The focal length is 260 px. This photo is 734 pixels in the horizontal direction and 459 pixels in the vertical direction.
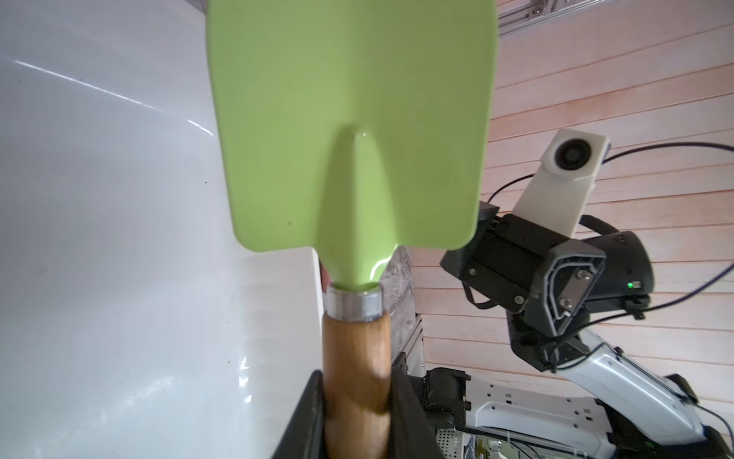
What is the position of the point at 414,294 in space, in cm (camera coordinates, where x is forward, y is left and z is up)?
(72.8, -15.2, -16.0)

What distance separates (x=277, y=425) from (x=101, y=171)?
0.210 m

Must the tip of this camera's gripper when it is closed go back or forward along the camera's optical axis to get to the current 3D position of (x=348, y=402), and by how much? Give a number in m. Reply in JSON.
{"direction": "back", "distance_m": 0.024}

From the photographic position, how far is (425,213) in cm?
6.7

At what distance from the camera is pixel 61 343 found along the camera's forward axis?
0.122m

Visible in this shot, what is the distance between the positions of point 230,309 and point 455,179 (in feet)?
0.654

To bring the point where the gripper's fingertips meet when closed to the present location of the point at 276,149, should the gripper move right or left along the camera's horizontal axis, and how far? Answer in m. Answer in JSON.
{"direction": "left", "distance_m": 0.019}

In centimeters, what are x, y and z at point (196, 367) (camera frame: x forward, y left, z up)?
(17.7, 11.3, -8.6)

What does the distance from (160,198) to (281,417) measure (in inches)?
7.21

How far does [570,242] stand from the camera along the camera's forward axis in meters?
0.190

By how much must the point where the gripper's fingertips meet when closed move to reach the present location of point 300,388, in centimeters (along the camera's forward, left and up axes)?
(11.2, 4.8, -6.6)

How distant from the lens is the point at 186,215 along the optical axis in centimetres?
17.5

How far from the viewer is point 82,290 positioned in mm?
129

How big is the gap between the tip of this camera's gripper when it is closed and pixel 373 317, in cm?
3.7

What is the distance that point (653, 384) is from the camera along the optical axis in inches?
11.80

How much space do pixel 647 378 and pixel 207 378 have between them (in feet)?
1.522

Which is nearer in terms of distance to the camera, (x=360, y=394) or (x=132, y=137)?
(x=360, y=394)

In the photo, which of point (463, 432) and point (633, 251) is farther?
point (463, 432)

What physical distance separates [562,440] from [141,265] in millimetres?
564

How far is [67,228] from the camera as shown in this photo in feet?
0.409

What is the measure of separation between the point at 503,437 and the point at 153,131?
1.926ft

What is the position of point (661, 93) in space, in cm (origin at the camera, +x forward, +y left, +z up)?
(55.5, -65.1, 28.6)

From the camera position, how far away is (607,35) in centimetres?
58.0

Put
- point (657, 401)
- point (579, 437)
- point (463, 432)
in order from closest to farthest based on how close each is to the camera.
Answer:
1. point (657, 401)
2. point (579, 437)
3. point (463, 432)

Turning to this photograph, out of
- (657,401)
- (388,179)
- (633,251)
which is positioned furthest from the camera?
(657,401)

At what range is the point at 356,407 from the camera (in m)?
0.071
